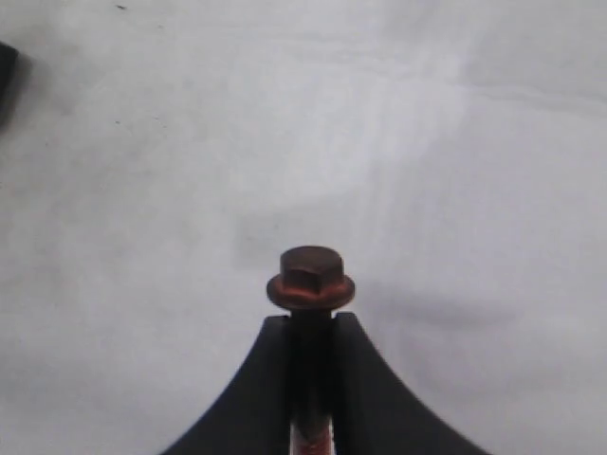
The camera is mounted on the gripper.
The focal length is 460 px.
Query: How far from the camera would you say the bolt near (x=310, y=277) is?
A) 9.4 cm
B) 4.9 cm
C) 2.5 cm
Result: A
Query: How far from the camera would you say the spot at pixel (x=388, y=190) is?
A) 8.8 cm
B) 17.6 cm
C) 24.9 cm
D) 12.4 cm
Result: B
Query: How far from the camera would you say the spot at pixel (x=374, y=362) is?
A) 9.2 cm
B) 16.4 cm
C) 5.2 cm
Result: A
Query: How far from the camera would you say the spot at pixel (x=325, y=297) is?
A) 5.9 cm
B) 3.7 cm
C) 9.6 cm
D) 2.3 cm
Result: C
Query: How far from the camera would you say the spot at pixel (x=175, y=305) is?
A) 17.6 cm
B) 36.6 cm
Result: A
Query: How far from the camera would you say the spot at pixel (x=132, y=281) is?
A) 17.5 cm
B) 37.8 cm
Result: A
